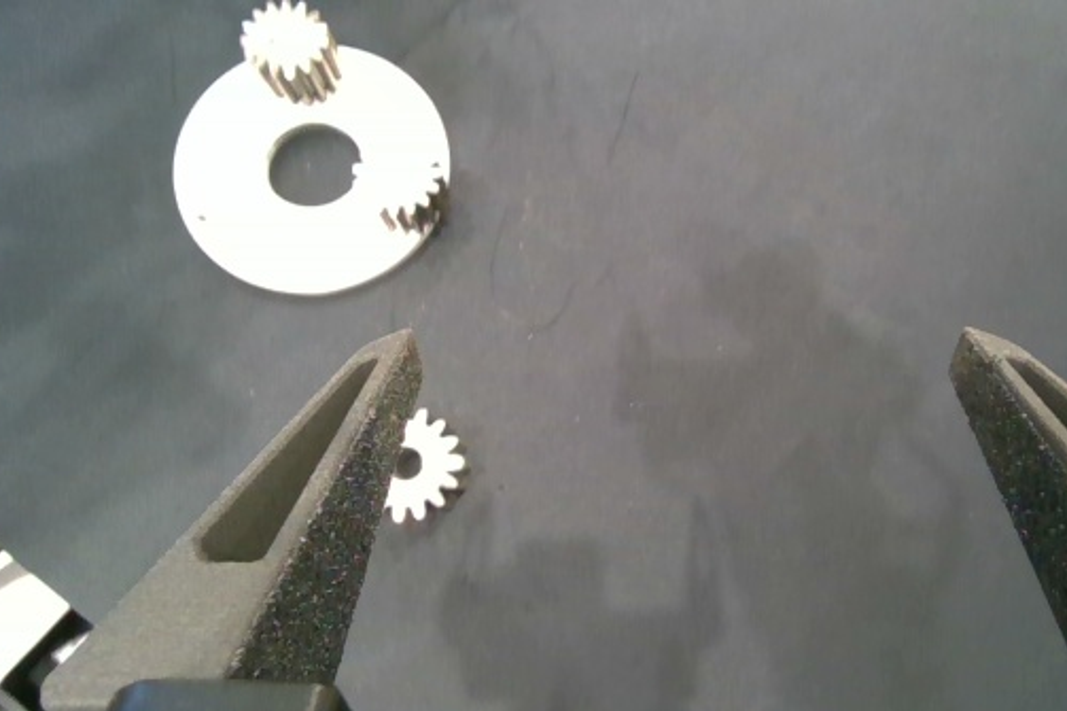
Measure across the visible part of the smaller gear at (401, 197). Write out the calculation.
Real span ≈ 3.4 cm
Edge pixels: (374, 197), (446, 197)
Span in pixels = 446 - 374 = 72 px
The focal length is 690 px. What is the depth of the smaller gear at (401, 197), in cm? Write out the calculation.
Distance = focal length * real span / span in pixels = 690 * 3.4 / 72 = 32.6 cm
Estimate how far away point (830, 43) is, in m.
0.405
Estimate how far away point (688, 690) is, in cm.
32.5
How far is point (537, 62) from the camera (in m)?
0.388
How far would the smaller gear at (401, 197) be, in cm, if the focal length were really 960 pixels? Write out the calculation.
Distance = focal length * real span / span in pixels = 960 * 3.4 / 72 = 45.3 cm
